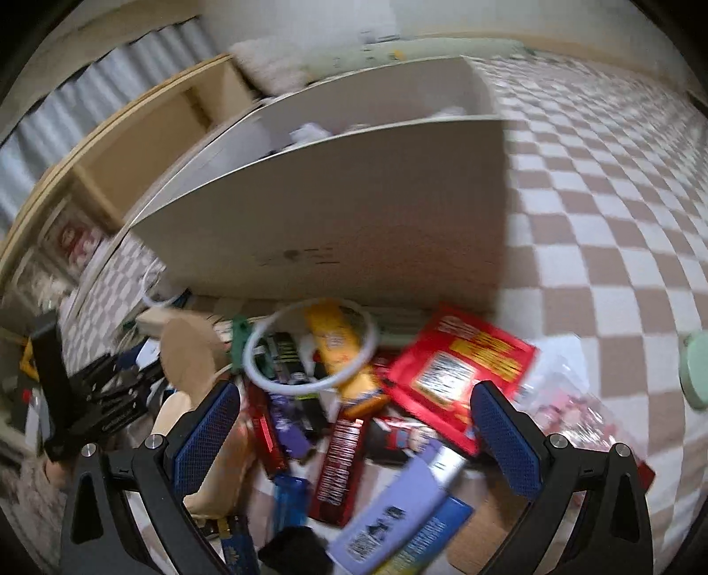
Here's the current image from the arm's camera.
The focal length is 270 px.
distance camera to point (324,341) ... 157 millimetres
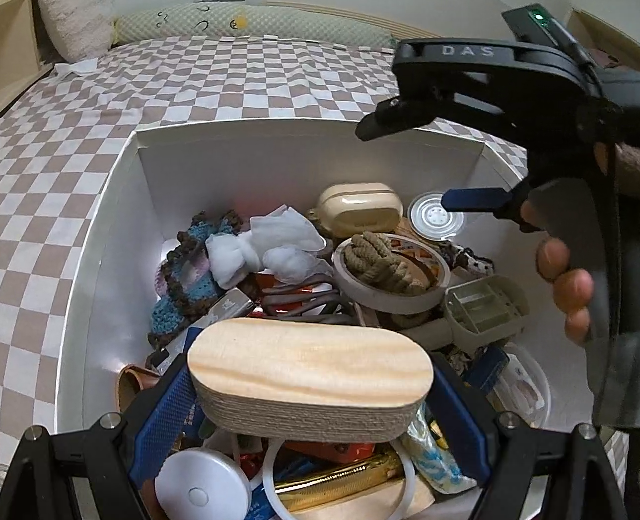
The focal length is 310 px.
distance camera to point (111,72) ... 447 millimetres
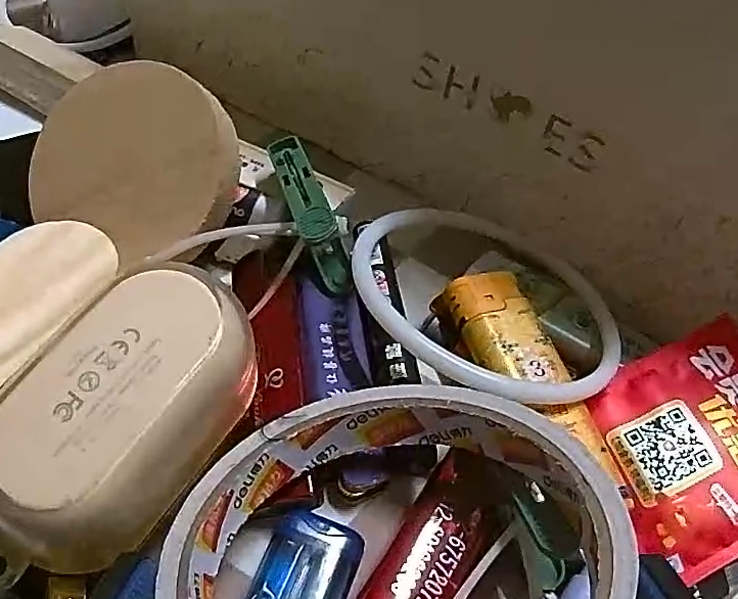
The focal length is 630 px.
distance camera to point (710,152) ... 150 millimetres
